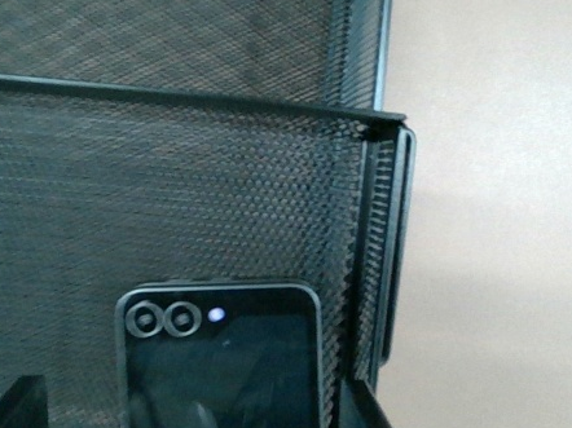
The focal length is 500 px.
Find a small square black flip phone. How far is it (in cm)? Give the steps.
Position in the image: (218, 401)
Endpoints: (125, 398), (320, 390)
Size in the image = √((320 − 125)² + (398 − 390)²) = 195 px
Real size ≈ 6.9 cm
Depth = focal length × real size ÷ size in the image = 500 × 6.9 ÷ 195 = 17.7 cm
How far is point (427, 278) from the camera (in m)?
0.320
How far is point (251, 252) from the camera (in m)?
0.308
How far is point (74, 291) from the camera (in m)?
0.309
